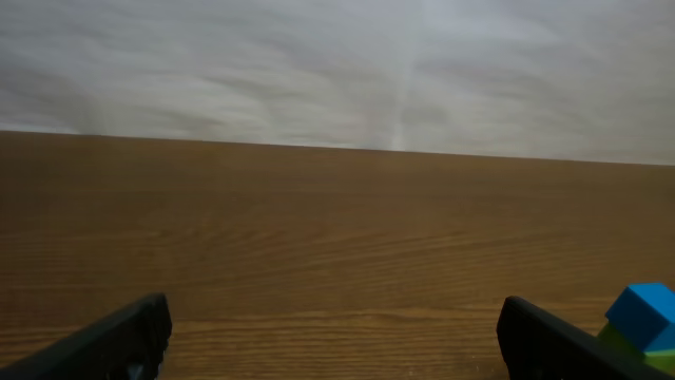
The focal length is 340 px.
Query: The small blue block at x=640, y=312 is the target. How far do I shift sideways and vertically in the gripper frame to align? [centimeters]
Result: Right: 18.9 cm, down: 8.9 cm.
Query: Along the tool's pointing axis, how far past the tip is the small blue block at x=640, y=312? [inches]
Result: 3.9 in.
